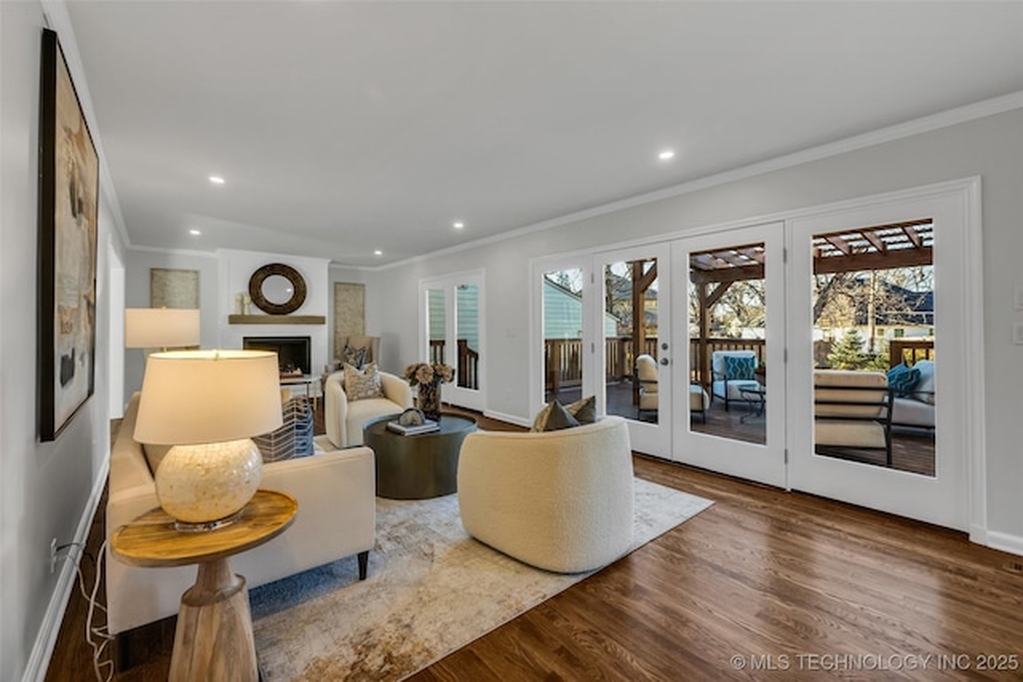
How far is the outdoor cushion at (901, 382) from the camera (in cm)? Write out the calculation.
Edge pixels: (886, 378), (921, 378)
True size ≈ 21.7 cm
Apparent size = 921 − 886 = 35 px
Focal length ≈ 450 px
Distance from the camera = focal length × true size / apparent size = 450 × 21.7 / 35 = 279.0 cm
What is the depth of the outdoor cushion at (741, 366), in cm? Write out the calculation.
Edge pixels: (724, 367), (755, 367)
True size ≈ 25.3 cm
Apparent size = 755 − 724 = 31 px
Distance from the camera = focal length × true size / apparent size = 450 × 25.3 / 31 = 367.3 cm
